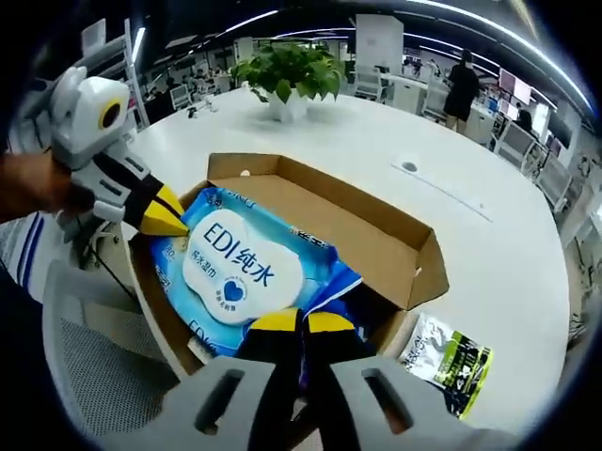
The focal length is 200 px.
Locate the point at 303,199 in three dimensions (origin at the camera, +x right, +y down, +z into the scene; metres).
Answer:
(0.003, -0.035, 0.304)

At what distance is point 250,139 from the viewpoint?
1.845ft

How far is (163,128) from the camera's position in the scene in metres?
0.892

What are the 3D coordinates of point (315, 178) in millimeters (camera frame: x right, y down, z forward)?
(24, -76, 332)

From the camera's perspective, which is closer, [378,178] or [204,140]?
[378,178]

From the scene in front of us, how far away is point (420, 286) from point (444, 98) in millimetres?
3104

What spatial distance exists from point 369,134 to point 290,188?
1.272 ft

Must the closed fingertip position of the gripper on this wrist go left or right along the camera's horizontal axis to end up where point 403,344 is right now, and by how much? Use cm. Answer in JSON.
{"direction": "right", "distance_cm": 11.0}

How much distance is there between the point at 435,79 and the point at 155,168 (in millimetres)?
5658

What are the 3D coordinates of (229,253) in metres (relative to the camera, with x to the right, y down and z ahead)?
(-0.056, 0.024, 0.148)

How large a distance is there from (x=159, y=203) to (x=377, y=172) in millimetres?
408

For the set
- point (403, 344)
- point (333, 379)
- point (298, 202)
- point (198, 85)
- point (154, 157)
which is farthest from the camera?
point (198, 85)

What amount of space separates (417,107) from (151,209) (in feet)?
10.440

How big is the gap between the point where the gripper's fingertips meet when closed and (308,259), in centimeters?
3.2

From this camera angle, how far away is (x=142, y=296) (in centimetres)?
22.9

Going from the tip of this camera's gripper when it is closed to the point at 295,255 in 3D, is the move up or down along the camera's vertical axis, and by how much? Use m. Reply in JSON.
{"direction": "up", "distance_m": 0.032}

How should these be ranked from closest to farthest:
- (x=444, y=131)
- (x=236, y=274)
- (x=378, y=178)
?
(x=236, y=274) < (x=378, y=178) < (x=444, y=131)

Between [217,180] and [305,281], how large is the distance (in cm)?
21.7

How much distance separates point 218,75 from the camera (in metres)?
4.662

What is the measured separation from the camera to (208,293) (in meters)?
0.132

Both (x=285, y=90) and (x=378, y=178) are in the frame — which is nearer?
(x=378, y=178)

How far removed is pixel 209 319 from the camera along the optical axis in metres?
0.124

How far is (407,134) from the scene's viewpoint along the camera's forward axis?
22.41 inches

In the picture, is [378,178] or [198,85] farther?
[198,85]

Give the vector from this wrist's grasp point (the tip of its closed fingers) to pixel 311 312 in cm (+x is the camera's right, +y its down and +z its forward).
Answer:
(-0.5, -0.1, -1.7)

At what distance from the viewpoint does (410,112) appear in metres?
2.280

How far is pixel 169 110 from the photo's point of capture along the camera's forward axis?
86.25 inches
